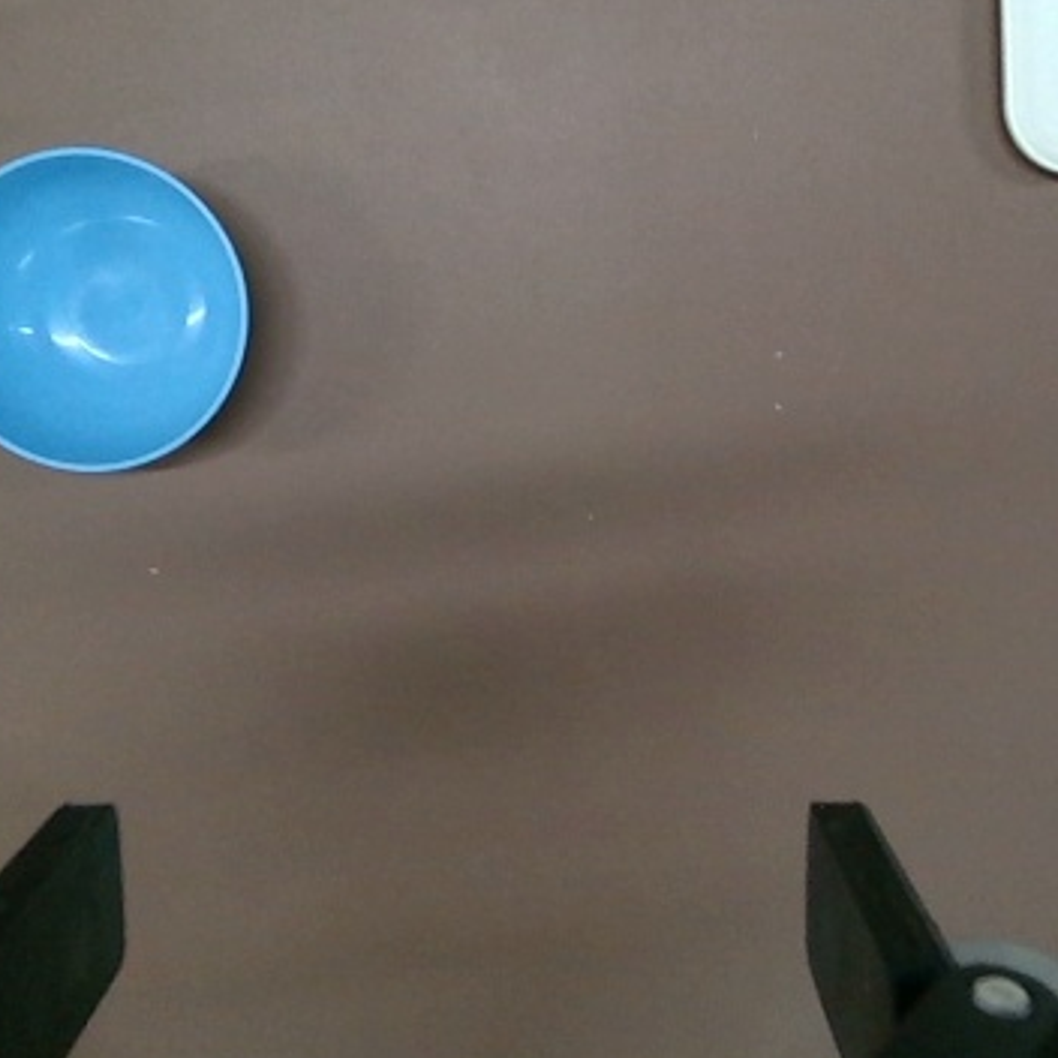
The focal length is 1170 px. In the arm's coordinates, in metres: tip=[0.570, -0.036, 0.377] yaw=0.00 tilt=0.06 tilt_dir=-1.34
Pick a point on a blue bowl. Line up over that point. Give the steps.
Blue bowl: at (88, 314)
Going straight down, the gripper lands at: (508, 406)
Gap right in the picture ≈ -0.187 m
Gap up in the picture ≈ 0.048 m
Picture right, in the arm's axes = (cos(yaw), sin(yaw)) = (cos(0.00), sin(0.00)) = (1.000, 0.000)
Picture up, in the arm's axes = (-sin(yaw), cos(yaw)) = (0.000, 1.000)
Move = gap right * picture right + gap up * picture up = -0.187 * (1.000, 0.000) + 0.048 * (0.000, 1.000) = (-0.187, 0.048) m
Target = tip + move = (0.570, -0.036) + (-0.187, 0.048) = (0.383, 0.012) m
Distance to move = sqrt((-0.187)^2 + 0.048^2) = 0.193 m
Lined up already (within 0.02 m)? 0.193 >= 0.02, so no
